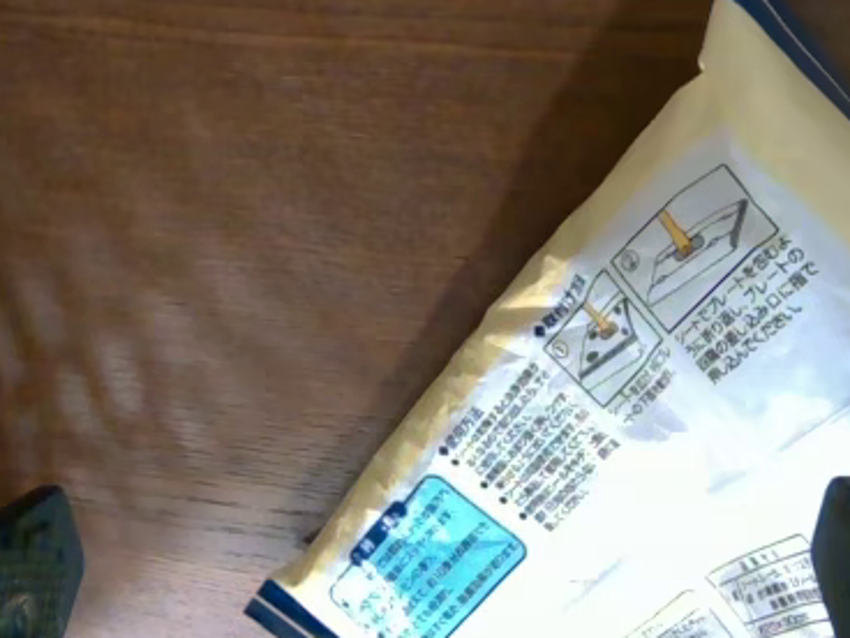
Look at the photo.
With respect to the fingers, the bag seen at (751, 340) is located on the right.
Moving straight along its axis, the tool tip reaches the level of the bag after 4 cm.
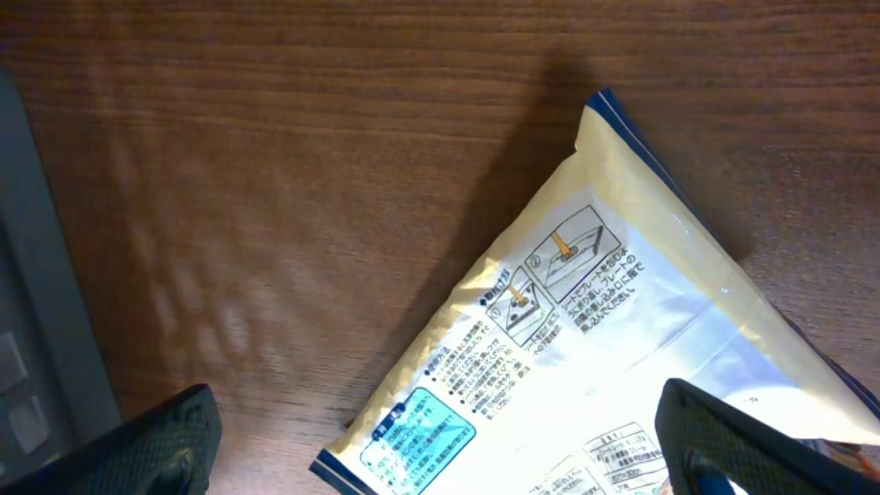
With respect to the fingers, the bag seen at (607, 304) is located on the right.
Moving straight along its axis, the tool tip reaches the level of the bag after 4 cm.
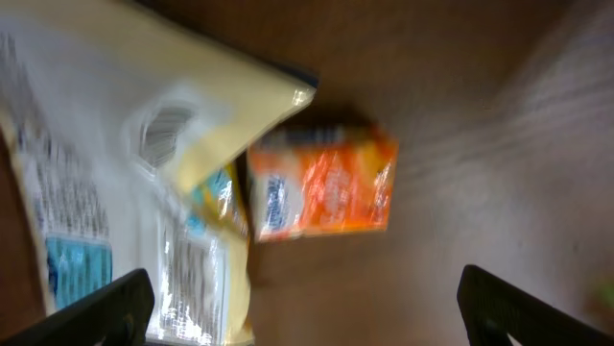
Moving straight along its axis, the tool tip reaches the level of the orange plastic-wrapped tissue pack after 7 cm.
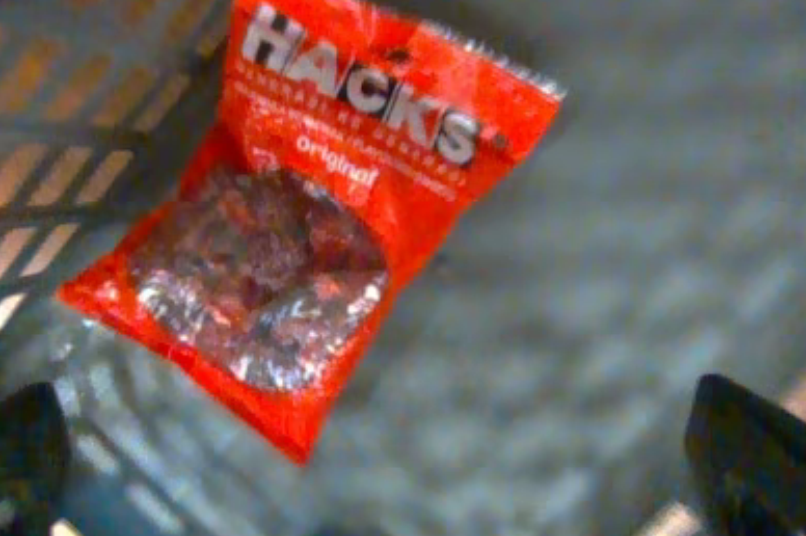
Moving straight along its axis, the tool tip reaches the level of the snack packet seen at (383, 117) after 14 cm.
